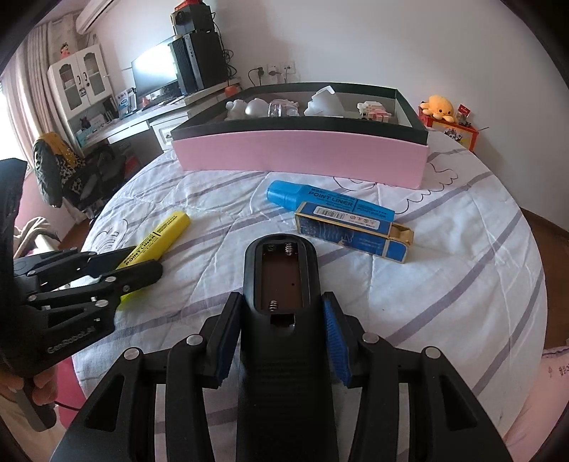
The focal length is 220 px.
Operator: How far from the camera would you say the yellow highlighter at [160, 236] is?
Robot: About 15.8 cm from the camera.
Operator: What's the camera depth reading for the black remote at [281, 263]?
Robot: Roughly 12.7 cm.
Operator: Work out how far the surface at [107, 315] is from the camera's viewpoint.
Robot: 8.4 cm or so.
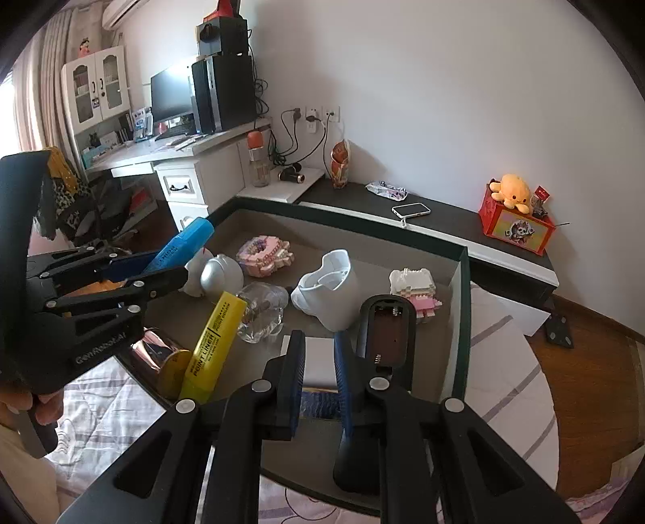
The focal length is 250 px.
Operator: How far from the camera would you say the striped tablecloth at [507, 363] is?
Robot: About 17.4 cm from the camera.
Operator: What's the camera depth reading for the black remote at [387, 334]?
Robot: Roughly 17.2 cm.
Operator: Work out how far the surface at [238, 386] is from the camera's viewpoint.
Robot: 17.6 cm or so.
